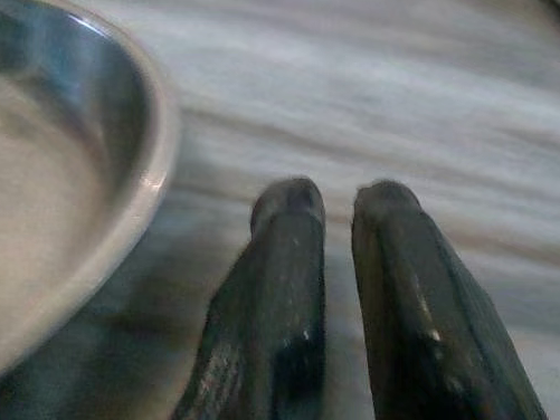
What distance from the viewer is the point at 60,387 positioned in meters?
0.09

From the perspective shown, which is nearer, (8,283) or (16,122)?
(8,283)

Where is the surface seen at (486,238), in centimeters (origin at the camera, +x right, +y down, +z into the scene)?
(6.2, 0.9, 13.1)

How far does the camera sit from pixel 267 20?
0.23m

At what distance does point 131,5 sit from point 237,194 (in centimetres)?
14.6

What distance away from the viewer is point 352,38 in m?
0.23

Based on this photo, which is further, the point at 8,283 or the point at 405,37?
the point at 405,37

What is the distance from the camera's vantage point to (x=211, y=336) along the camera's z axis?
0.209 ft

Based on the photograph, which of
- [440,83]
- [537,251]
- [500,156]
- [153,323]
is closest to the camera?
[153,323]

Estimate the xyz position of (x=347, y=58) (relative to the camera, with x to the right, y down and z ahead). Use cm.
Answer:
(3.2, -7.3, 21.3)

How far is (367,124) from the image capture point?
6.71 inches

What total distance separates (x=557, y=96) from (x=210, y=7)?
18.7cm

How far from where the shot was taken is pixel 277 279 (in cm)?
6.6

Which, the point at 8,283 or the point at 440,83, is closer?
the point at 8,283

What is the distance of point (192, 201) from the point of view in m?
0.13

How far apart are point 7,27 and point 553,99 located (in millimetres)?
233

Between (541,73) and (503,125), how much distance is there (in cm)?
8.6

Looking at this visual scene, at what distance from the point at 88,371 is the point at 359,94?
0.469 ft

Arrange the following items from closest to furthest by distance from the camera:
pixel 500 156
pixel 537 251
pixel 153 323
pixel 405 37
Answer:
pixel 153 323
pixel 537 251
pixel 500 156
pixel 405 37

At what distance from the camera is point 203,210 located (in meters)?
0.12

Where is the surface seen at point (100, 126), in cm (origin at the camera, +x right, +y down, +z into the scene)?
(-5.1, -2.4, 13.0)

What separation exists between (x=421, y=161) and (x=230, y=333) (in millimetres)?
116

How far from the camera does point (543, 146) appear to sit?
17.7 centimetres
